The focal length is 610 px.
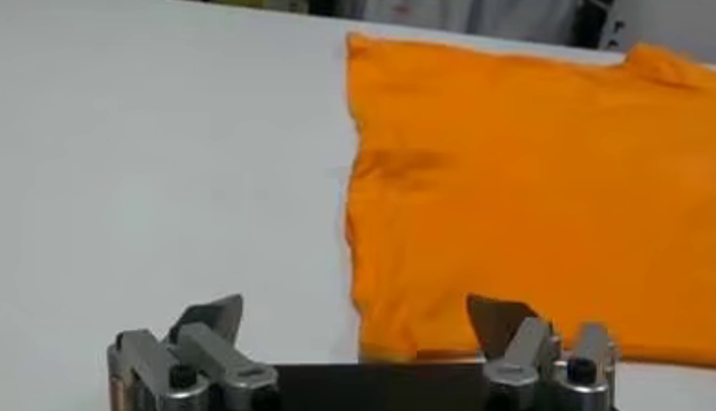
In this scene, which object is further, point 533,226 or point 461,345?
point 533,226

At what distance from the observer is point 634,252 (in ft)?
1.148

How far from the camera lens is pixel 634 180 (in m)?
0.428

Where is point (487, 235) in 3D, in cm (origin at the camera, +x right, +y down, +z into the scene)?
(7.1, 1.6, 33.9)

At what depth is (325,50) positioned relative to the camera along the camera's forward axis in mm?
584

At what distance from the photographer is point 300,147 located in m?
0.410

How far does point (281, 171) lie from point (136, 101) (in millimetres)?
136

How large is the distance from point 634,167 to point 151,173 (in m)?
0.336

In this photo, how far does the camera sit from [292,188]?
364 mm

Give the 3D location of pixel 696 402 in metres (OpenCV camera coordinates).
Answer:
(0.142, 0.082, 0.264)

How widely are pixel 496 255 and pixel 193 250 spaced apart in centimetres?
15.7

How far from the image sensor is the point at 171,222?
31.6 centimetres

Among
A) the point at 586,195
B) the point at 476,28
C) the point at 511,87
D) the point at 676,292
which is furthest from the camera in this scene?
the point at 476,28

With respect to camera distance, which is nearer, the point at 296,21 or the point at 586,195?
the point at 586,195

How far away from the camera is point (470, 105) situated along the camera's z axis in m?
0.502

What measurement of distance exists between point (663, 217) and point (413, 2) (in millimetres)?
1396

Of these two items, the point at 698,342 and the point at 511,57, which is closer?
the point at 698,342

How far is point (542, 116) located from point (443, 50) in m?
0.148

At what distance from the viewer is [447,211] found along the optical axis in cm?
35.4

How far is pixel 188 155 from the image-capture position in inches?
14.90

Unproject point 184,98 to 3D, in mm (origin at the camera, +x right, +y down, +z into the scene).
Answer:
(-132, -82, 449)

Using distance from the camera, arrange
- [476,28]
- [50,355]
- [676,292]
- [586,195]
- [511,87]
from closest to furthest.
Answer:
1. [50,355]
2. [676,292]
3. [586,195]
4. [511,87]
5. [476,28]

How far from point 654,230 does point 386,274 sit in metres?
0.187
